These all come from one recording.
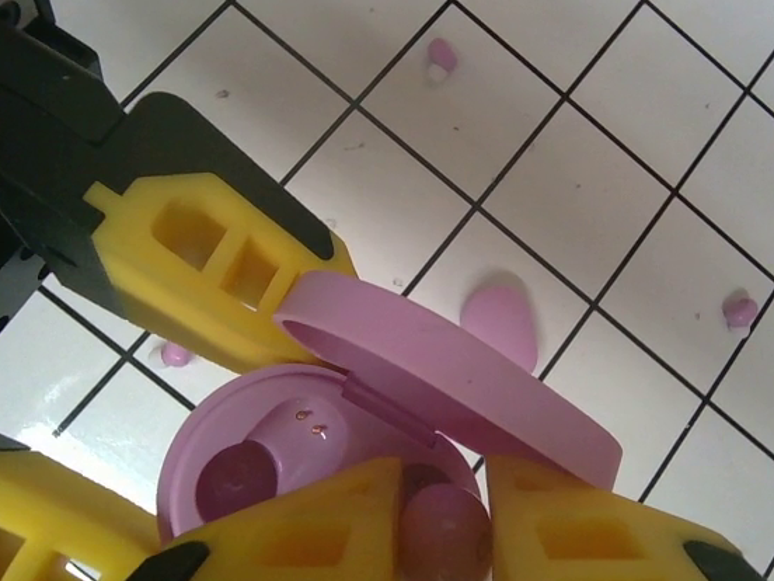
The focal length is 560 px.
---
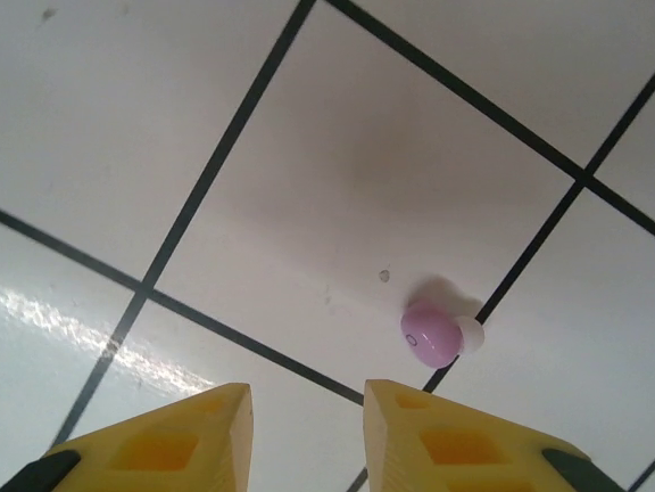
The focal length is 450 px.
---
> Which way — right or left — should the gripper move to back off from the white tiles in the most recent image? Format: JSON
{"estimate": "right"}
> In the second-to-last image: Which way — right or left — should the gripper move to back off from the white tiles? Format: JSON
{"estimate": "left"}
